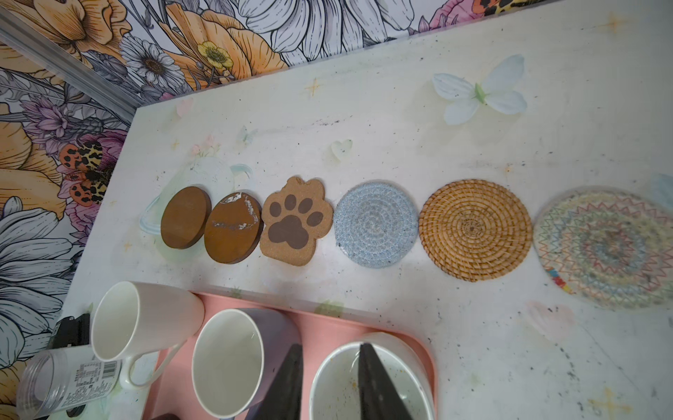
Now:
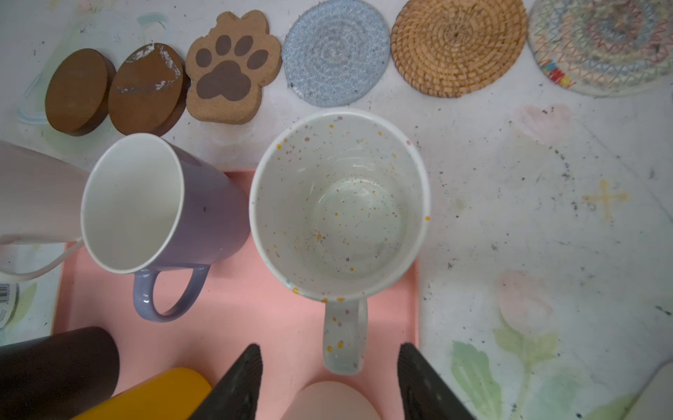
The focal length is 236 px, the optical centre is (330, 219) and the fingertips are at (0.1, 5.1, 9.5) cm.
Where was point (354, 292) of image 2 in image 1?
out of view
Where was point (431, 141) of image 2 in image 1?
[450, 314]
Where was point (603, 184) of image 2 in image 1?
[606, 391]
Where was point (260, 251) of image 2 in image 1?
out of view
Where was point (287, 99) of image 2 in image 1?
[335, 253]
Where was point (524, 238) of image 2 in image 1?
out of view
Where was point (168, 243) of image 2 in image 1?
[253, 397]
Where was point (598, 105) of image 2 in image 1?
[598, 314]
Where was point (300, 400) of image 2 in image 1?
out of view
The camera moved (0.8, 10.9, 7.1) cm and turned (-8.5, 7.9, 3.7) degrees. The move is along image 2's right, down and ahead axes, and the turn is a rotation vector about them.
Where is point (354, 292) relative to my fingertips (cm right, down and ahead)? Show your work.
Match in image 1: out of view, so can't triangulate
Estimated depth ≈ 10.7 cm
Right of the camera ≈ 1.1 cm
Down from the camera ≈ 3.1 cm
From the fingertips = (right, down, depth) − fingertips = (1.1, 3.1, 10.7) − (0.1, 5.1, 9.5) = (1.0, -2.0, 1.2) cm
Between the fingers? no
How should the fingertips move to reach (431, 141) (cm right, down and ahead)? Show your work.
Match in image 1: (450, 314)
Lens distortion: small, but non-square pixels can throw off triangulation
Estimated depth ≈ 19.9 cm
Right of the camera ≈ 8.6 cm
Down from the camera ≈ -6.2 cm
From the fingertips = (right, down, depth) − fingertips = (8.6, -6.2, 19.9) − (0.1, 5.1, 9.5) = (8.5, -11.3, 10.4) cm
Between the fingers? no
